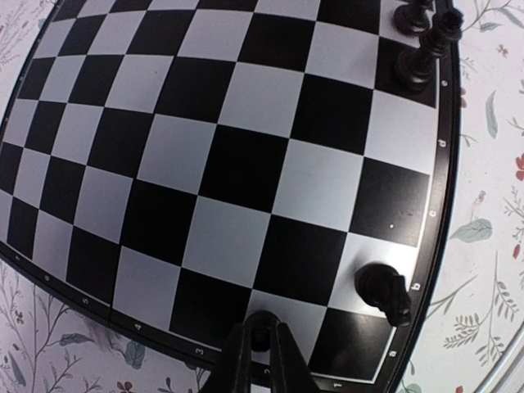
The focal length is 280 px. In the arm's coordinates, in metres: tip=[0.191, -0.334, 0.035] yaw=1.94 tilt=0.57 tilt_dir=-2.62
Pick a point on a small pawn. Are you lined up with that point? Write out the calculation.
Small pawn: at (410, 16)
Spot straight below the gripper: (262, 328)
Offset right in the image ≈ 0.073 m
Offset up in the image ≈ 0.136 m
Image right, in the arm's axes = (cos(yaw), sin(yaw)) = (cos(1.94), sin(1.94)) = (-0.361, 0.933)
Image up, in the arm's axes = (-sin(yaw), cos(yaw)) = (-0.933, -0.361)
Move = offset right × image right + offset up × image up = 0.073 × (-0.361, 0.933) + 0.136 × (-0.933, -0.361) = (-0.153, 0.019) m
New position = tip + move = (0.191, -0.334) + (-0.153, 0.019) = (0.038, -0.315) m
Length of the move = √((-0.153)² + 0.019²) = 0.154 m
Lined up (within 0.02 m)? 0.154 ≥ 0.02, so no
